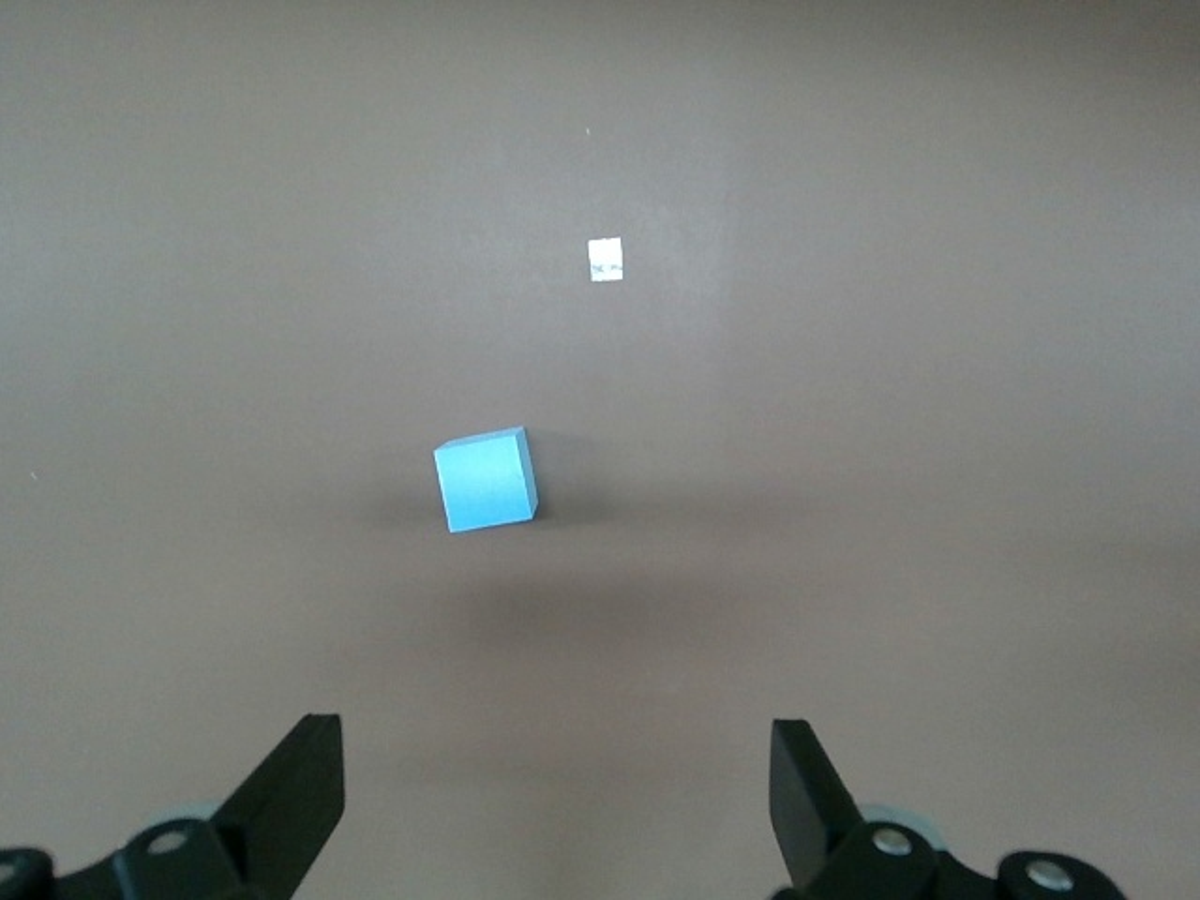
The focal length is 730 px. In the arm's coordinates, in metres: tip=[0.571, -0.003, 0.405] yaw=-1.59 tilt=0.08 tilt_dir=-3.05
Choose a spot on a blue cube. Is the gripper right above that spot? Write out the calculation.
Blue cube: at (486, 480)
Going straight down, the gripper lands at: (587, 448)
Gap right in the picture ≈ -0.073 m
Gap up in the picture ≈ -0.015 m
Picture right, in the arm's axes = (cos(yaw), sin(yaw)) = (cos(-1.59), sin(-1.59)) = (-0.019, -1.000)
Picture up, in the arm's axes = (-sin(yaw), cos(yaw)) = (1.000, -0.019)
Move = gap right × picture right + gap up × picture up = -0.073 × (-0.019, -1.000) + (-0.015) × (1.000, -0.019) = (-0.014, 0.073) m
New position = tip + move = (0.571, -0.003) + (-0.014, 0.073) = (0.557, 0.070) m
Distance to move = √((-0.014)² + 0.073²) = 0.074 m
Lined up (within 0.02 m)? 0.074 ≥ 0.02, so no
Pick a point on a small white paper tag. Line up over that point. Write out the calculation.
Small white paper tag: at (604, 259)
Going straight down, the gripper lands at: (587, 448)
Gap right in the picture ≈ 0.016 m
Gap up in the picture ≈ 0.142 m
Picture right, in the arm's axes = (cos(yaw), sin(yaw)) = (cos(-1.59), sin(-1.59)) = (-0.019, -1.000)
Picture up, in the arm's axes = (-sin(yaw), cos(yaw)) = (1.000, -0.019)
Move = gap right × picture right + gap up × picture up = 0.016 × (-0.019, -1.000) + 0.142 × (1.000, -0.019) = (0.142, -0.019) m
New position = tip + move = (0.571, -0.003) + (0.142, -0.019) = (0.713, -0.022) m
Distance to move = √(0.142² + (-0.019)²) = 0.143 m
Lined up already (within 0.02 m)? 0.143 ≥ 0.02, so no
